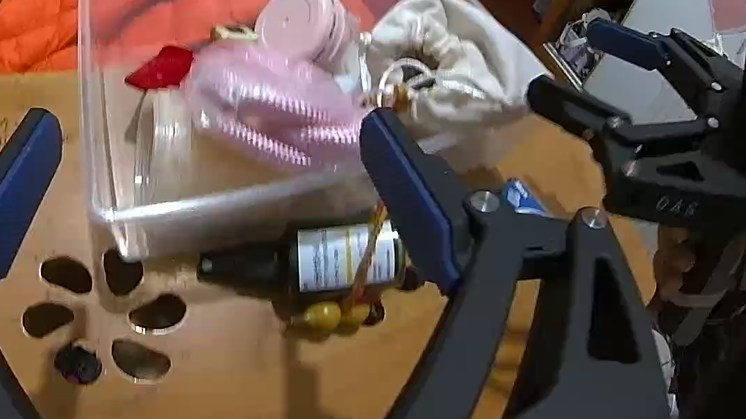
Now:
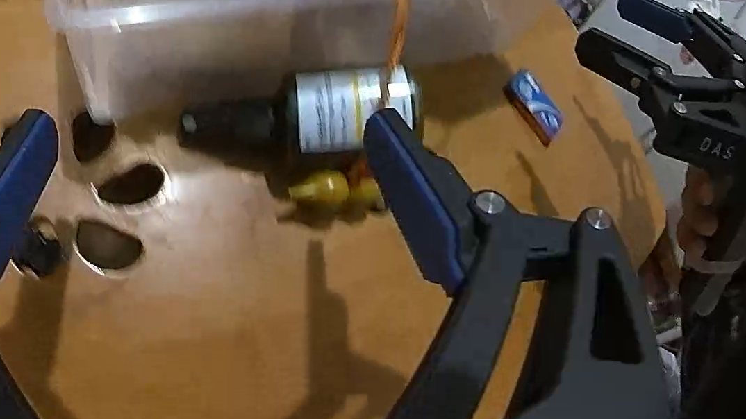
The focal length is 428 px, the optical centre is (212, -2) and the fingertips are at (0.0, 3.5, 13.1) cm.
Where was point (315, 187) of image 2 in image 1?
[313, 314]
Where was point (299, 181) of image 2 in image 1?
[299, 311]
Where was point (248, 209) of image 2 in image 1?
[256, 330]
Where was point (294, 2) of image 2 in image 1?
[294, 186]
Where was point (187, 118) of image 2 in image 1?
[205, 261]
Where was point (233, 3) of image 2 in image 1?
[241, 193]
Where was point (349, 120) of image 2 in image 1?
[341, 266]
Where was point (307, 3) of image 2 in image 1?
[305, 186]
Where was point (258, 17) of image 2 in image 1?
[263, 200]
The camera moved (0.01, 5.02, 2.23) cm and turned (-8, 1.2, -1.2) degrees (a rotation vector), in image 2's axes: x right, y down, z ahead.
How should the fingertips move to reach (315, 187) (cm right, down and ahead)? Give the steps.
Match in image 1: (313, 314)
Lens distortion: too large to triangulate
Estimated depth ~ 14.6 cm
Right of the camera ~ 3.9 cm
Down from the camera ~ 7.1 cm
From the fingertips = (right, down, depth) - fingertips = (3.9, 7.1, 14.6) - (0.0, 3.5, 13.1) = (3.9, 3.6, 1.5) cm
Between the fingers? no
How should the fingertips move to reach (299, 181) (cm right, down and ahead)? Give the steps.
Match in image 1: (299, 311)
Lens distortion: too large to triangulate
Estimated depth ~ 15.2 cm
Right of the camera ~ 3.3 cm
Down from the camera ~ 7.1 cm
From the fingertips = (right, down, depth) - fingertips = (3.3, 7.1, 15.2) - (0.0, 3.5, 13.1) = (3.3, 3.6, 2.1) cm
Between the fingers? no
